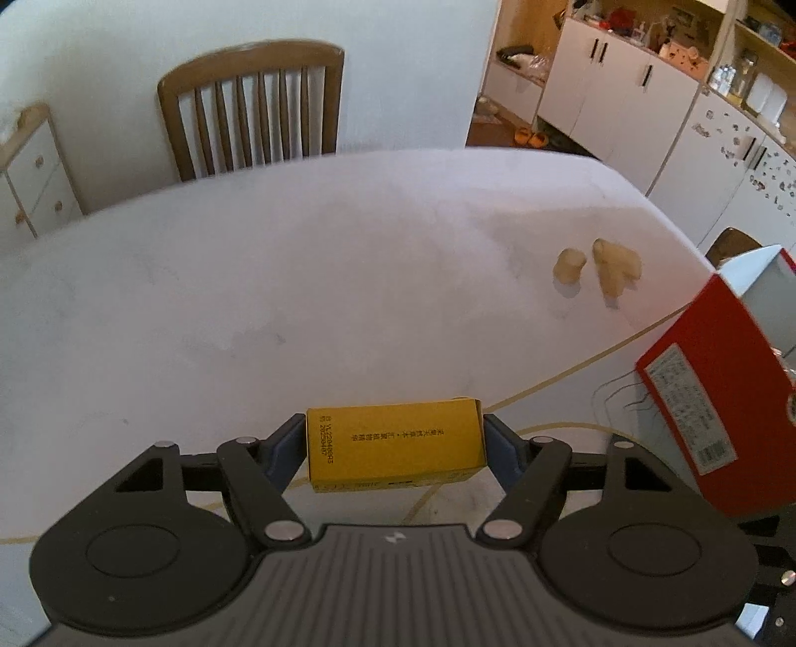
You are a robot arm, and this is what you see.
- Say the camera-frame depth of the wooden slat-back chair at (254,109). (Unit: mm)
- roughly 792 millimetres
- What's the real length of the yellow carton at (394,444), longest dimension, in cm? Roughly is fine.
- roughly 7 centimetres
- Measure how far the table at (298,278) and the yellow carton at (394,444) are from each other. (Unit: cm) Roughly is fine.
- roughly 17 centimetres
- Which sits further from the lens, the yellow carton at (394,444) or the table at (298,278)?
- the table
